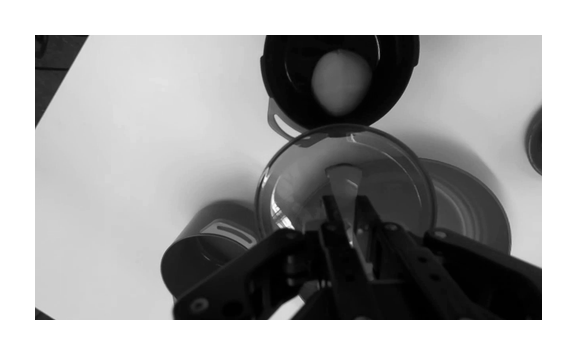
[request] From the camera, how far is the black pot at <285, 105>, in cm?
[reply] Estimated at 24.3 centimeters.
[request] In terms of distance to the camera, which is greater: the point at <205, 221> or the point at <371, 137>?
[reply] The farther one is the point at <205, 221>.
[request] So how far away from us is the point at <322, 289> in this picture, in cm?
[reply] It's roughly 9.4 centimeters from the lens.
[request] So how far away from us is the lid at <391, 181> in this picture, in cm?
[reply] Depth: 17.7 centimeters.
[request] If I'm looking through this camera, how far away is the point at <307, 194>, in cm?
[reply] About 18.1 centimeters from the camera.
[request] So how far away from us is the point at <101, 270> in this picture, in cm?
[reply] That's 43.9 centimeters.
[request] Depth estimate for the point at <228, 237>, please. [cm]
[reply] Estimated at 29.1 centimeters.
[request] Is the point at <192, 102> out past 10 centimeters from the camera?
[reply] yep
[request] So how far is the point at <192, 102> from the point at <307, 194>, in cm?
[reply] Around 21.0 centimeters.
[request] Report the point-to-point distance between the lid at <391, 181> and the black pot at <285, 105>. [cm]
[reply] Approximately 11.2 centimeters.
